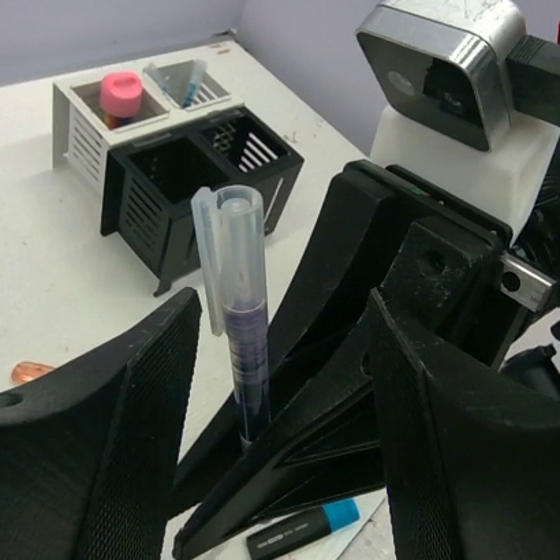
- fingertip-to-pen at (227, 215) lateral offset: 8 mm left
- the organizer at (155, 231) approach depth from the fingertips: 285 mm
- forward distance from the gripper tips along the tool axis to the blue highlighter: 40 mm
